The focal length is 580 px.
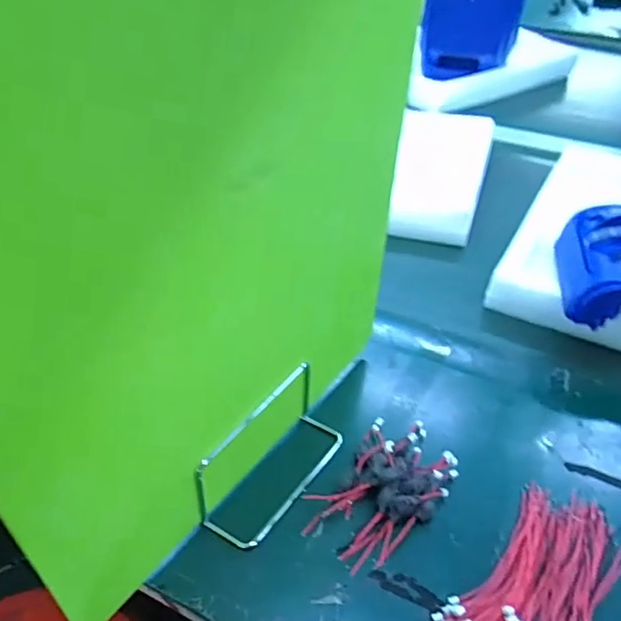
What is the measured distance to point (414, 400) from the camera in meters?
0.579

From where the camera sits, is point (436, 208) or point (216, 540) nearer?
point (216, 540)

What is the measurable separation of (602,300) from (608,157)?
0.426 meters

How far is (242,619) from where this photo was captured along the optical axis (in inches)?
15.42

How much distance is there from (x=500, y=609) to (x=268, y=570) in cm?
17.2

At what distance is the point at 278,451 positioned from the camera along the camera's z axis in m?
0.512

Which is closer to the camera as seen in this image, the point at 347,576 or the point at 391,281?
the point at 347,576

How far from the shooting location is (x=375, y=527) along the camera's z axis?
45.1 centimetres

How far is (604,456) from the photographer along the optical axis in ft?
1.725

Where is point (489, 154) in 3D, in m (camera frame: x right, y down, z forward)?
(0.258, -0.217, 0.922)

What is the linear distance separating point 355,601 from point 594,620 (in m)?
0.169

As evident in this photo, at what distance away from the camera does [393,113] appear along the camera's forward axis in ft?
1.563

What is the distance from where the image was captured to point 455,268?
2.544 ft

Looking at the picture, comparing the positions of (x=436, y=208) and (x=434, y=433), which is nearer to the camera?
(x=434, y=433)

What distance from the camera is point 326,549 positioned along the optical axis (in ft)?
1.445

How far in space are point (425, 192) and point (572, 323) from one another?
299 millimetres

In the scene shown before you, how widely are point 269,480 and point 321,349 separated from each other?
5.28 inches

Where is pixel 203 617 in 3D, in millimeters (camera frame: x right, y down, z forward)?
(-79, 229, 393)

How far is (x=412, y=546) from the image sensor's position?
446mm

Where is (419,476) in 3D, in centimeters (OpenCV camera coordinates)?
(9.1, 14.3, 47.8)

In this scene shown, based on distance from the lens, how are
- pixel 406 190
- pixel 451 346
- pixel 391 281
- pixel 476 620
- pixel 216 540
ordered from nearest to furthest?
pixel 476 620 → pixel 216 540 → pixel 451 346 → pixel 391 281 → pixel 406 190

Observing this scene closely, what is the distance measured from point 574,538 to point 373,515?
6.04 inches

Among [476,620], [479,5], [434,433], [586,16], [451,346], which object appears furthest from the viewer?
[586,16]
